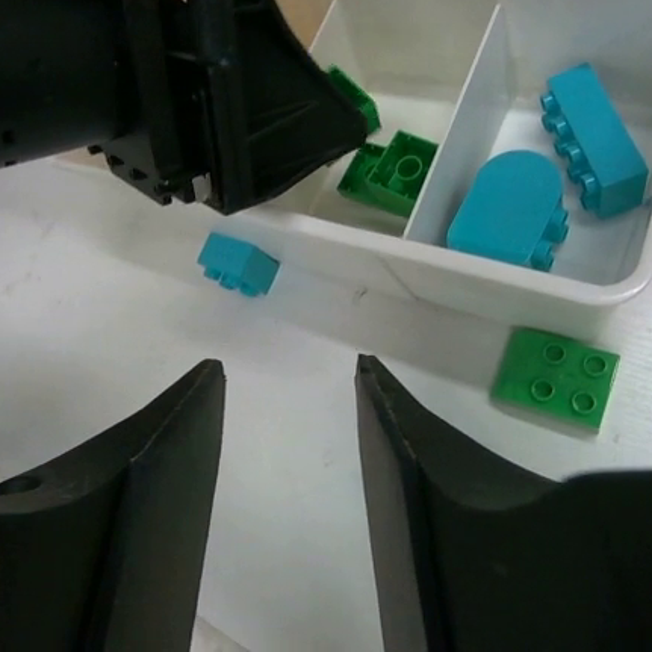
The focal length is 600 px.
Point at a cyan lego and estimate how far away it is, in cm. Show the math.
Pixel: (581, 115)
Endpoints: (559, 74), (627, 209)
Size in the image = sqrt((627 - 559)**2 + (209 - 74)**2) = 151 px
Real size ~ 6.9 cm
Depth = focal length * real size / size in the image = 600 * 6.9 / 151 = 27.4 cm
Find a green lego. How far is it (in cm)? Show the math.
Pixel: (557, 375)
Endpoints: (502, 359), (608, 392)
Size in the image = sqrt((608 - 502)**2 + (392 - 359)**2) = 111 px
Real size ~ 4.5 cm
Depth = focal length * real size / size in the image = 600 * 4.5 / 111 = 24.3 cm
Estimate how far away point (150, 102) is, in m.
0.17
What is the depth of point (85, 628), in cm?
6.5
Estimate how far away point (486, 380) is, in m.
0.28
